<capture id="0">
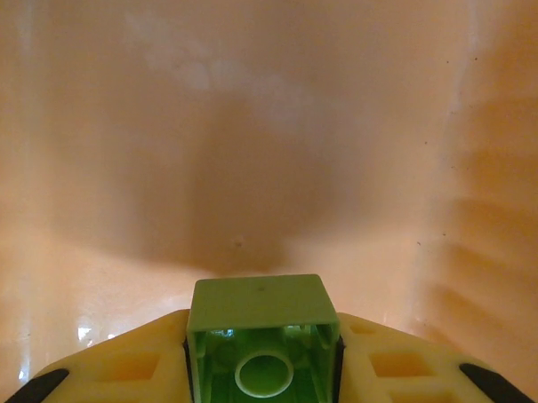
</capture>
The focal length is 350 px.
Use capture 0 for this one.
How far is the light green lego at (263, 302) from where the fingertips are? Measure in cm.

1.7 centimetres

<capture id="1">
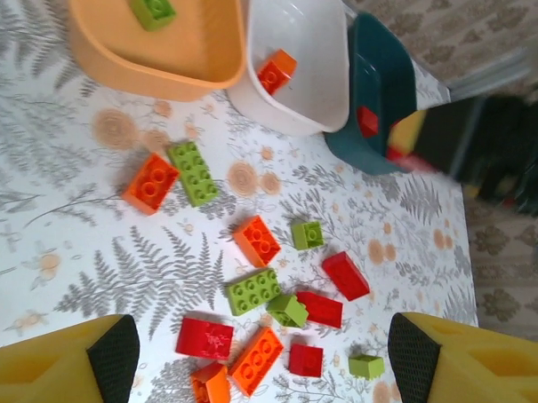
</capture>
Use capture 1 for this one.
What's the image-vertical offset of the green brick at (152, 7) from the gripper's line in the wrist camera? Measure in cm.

9.8 centimetres up

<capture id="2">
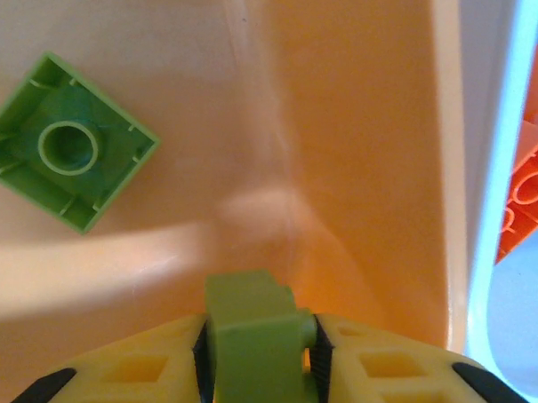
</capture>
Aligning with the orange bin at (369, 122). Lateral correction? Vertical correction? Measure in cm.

2.6 centimetres right, then 5.3 centimetres up

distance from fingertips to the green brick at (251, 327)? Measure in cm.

2.2 centimetres

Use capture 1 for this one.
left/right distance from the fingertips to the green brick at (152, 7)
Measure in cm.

10.6 centimetres left

